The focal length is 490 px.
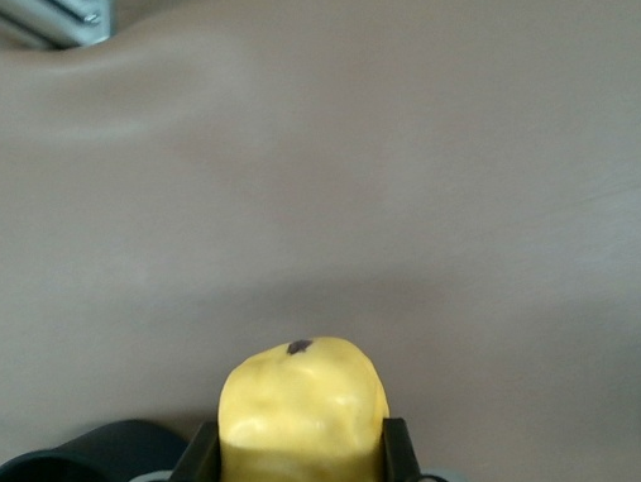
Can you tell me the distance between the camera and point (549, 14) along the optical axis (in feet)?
1.05

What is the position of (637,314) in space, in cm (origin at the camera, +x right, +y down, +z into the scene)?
(20.0, 4.6, 29.8)

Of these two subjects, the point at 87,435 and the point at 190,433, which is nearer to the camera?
the point at 87,435

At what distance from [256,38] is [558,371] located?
0.32m

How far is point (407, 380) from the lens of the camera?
0.34 metres

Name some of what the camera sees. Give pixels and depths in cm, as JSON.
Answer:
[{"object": "potato", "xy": [301, 445], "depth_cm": 13.9}]

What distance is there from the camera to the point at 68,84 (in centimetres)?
42.3

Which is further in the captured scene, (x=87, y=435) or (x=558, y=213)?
(x=87, y=435)

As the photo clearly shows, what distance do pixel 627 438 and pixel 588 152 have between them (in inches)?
7.23

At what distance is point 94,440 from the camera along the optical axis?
1.099 ft

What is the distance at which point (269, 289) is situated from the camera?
36.8cm

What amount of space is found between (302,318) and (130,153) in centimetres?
19.5

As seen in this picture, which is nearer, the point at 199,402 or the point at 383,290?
the point at 383,290

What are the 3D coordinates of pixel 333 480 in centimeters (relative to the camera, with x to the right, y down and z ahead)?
(0.4, 6.9, 13.8)

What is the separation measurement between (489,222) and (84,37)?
1.162ft

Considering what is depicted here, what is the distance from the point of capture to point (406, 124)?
34.5 cm

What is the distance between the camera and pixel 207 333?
38.0cm

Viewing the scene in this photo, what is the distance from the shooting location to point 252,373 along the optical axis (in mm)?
154
